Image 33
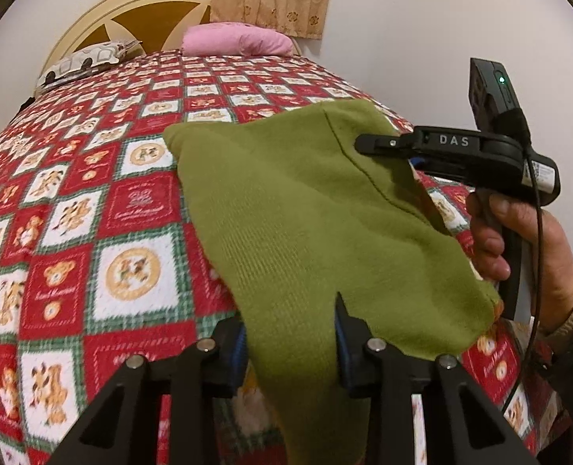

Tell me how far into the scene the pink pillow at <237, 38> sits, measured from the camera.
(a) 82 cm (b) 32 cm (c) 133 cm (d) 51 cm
a
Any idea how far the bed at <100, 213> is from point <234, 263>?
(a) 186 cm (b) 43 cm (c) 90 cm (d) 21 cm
d
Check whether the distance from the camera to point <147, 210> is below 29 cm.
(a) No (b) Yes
b
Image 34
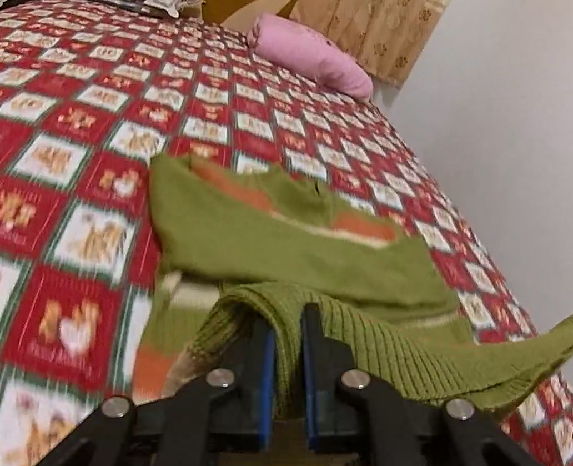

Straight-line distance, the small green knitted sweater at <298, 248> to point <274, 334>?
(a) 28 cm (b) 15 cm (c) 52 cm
a
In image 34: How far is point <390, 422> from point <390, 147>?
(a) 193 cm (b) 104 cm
b
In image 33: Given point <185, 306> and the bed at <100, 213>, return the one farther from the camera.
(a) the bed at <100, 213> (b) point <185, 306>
a
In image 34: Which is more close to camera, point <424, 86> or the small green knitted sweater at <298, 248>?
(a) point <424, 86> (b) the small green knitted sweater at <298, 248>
b
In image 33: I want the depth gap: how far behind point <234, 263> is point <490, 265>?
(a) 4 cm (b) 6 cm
a
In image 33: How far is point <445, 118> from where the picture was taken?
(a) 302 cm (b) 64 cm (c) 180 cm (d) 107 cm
d
